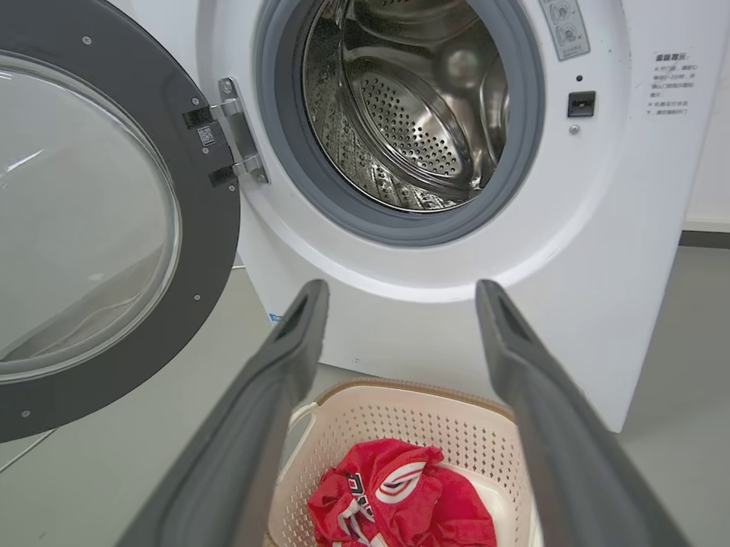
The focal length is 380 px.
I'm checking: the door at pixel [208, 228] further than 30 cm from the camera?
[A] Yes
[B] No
[A]

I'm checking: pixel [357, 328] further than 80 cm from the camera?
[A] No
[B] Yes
[A]

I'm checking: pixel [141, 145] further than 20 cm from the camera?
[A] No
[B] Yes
[B]

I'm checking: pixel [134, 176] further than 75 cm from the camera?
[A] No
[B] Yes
[A]

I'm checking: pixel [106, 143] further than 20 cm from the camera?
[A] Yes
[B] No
[A]

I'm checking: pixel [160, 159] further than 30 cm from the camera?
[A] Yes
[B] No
[A]

